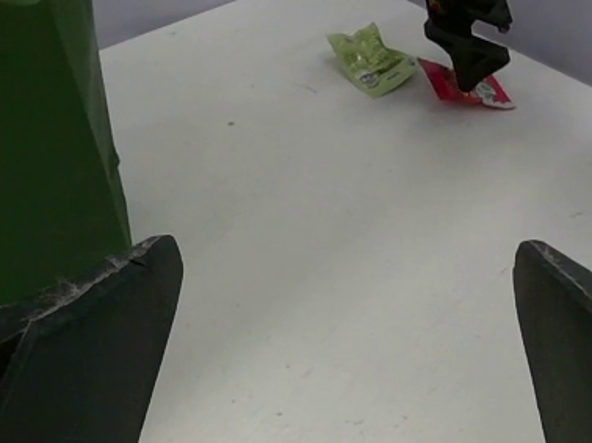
If you stretched a string from the surface at (550,335) straight to the surface at (417,144), how long would it be?
Answer: 21.9 in
If I drew a straight line from the surface at (154,280) to the surface at (83,338), how long would it be?
Answer: 1.3 in
Work out how far the surface at (417,144) is from the camera's viewpoint.
Answer: 25.8 in
If you stretched a string from the surface at (148,360) straight to the surface at (528,406), how long would it be?
Answer: 15.3 in
